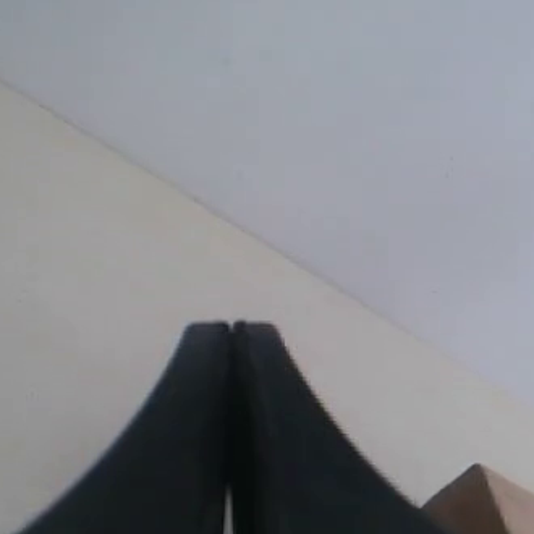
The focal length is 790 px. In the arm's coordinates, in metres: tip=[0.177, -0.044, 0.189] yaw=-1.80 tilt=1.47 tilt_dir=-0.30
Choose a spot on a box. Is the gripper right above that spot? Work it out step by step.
Box: pixel (533, 528)
Going straight down, the gripper lands: below the image
Gap right in the image: about 0.280 m
Gap up in the image: about 0.183 m
Image right, in the arm's axes = (cos(yaw), sin(yaw)) = (cos(-1.80), sin(-1.80)) = (-0.227, -0.974)
Image up, in the arm's axes = (-sin(yaw), cos(yaw)) = (0.974, -0.227)
Move = gap right * image right + gap up * image up = 0.280 * (-0.227, -0.974) + 0.183 * (0.974, -0.227) = (0.115, -0.314) m
Goal = tip + move = (0.177, -0.044) + (0.115, -0.314) = (0.292, -0.358) m
Length of the move = sqrt(0.115^2 + (-0.314)^2) = 0.334 m
Lined up (within 0.02 m)? 0.334 >= 0.02, so no
